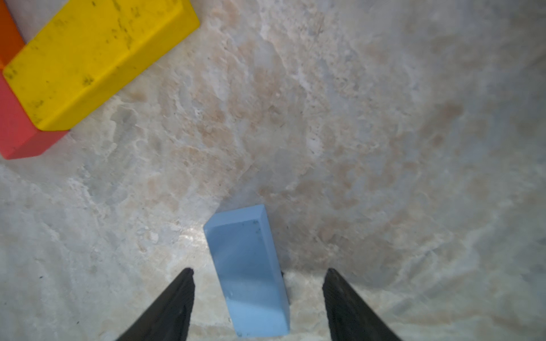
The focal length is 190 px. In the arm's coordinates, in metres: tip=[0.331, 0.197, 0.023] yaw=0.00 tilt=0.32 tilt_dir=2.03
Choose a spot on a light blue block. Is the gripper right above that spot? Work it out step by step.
Light blue block: pixel (237, 232)
Spot straight below the gripper: (262, 279)
Error right in the picture ≈ -0.011 m
Error up in the picture ≈ 0.025 m
Picture right, in the arm's axes = (cos(yaw), sin(yaw)) = (cos(0.00), sin(0.00)) = (1.000, 0.000)
Picture up, in the arm's axes = (-sin(yaw), cos(yaw)) = (0.000, 1.000)
Move = error right × picture right + error up × picture up = -0.011 × (1.000, 0.000) + 0.025 × (0.000, 1.000) = (-0.011, 0.025) m
New position = tip + move = (0.331, 0.197) + (-0.011, 0.025) = (0.320, 0.222) m
Distance to move = √((-0.011)² + 0.025²) = 0.027 m
Lined up (within 0.02 m)? 0.027 ≥ 0.02, so no
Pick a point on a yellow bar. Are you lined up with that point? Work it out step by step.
Yellow bar: pixel (103, 39)
Spot straight below the gripper: (262, 279)
Error right in the picture ≈ -0.068 m
Error up in the picture ≈ 0.103 m
Picture right, in the arm's axes = (cos(yaw), sin(yaw)) = (cos(0.00), sin(0.00)) = (1.000, 0.000)
Picture up, in the arm's axes = (-sin(yaw), cos(yaw)) = (0.000, 1.000)
Move = error right × picture right + error up × picture up = -0.068 × (1.000, 0.000) + 0.103 × (0.000, 1.000) = (-0.068, 0.103) m
New position = tip + move = (0.331, 0.197) + (-0.068, 0.103) = (0.263, 0.300) m
Distance to move = √((-0.068)² + 0.103²) = 0.123 m
Lined up (within 0.02 m)? 0.123 ≥ 0.02, so no
